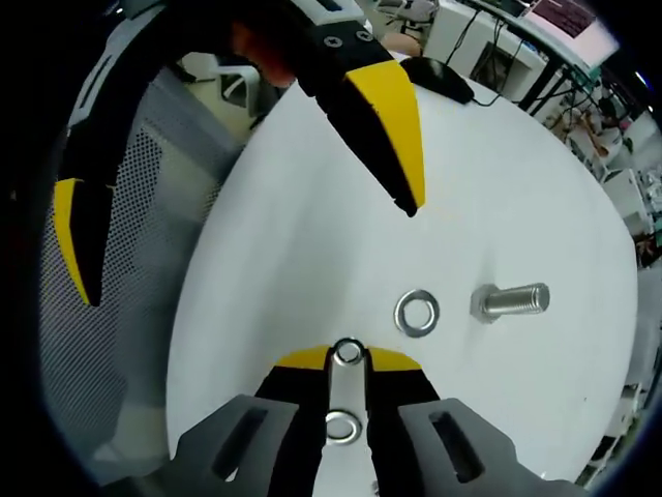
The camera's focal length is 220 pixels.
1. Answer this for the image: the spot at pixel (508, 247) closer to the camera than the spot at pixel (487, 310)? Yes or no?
no
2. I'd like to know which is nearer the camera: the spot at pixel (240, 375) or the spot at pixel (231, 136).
the spot at pixel (240, 375)
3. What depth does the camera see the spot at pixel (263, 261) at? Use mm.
157mm
